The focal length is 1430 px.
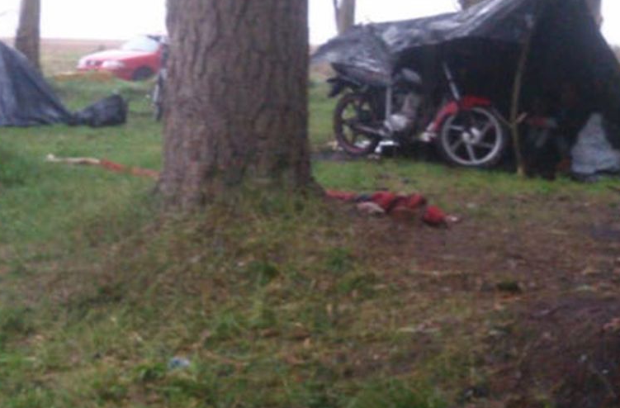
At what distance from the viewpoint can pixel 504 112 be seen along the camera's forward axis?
40.5 feet

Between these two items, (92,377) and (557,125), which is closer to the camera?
(92,377)

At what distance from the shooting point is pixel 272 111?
737cm

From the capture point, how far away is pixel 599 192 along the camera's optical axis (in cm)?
1097

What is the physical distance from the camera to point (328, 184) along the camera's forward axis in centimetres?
1092

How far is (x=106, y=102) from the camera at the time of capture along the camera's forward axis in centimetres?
1839

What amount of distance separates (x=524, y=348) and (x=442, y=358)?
0.34 m

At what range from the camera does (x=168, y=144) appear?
751cm

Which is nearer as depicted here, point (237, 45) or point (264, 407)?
point (264, 407)

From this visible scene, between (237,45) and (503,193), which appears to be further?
(503,193)

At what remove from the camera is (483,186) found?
11005mm

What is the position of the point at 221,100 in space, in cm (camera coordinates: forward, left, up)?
(730, 45, 53)

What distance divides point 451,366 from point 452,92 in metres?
6.95

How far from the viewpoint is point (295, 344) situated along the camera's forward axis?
6.26m

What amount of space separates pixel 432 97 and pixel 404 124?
347mm

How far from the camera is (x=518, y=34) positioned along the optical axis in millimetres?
11819

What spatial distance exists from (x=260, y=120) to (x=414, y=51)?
18.0 ft

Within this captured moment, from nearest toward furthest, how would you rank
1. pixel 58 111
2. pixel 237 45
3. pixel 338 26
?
pixel 237 45 < pixel 58 111 < pixel 338 26

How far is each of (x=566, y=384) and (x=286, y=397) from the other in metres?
1.13

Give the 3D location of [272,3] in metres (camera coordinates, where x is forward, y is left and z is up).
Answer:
(7.37, 0.20, 1.03)

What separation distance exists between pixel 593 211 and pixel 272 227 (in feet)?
11.3

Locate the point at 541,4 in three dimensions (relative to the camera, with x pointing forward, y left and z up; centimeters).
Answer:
(1176, -191, 164)

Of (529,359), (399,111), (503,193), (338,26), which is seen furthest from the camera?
(338,26)
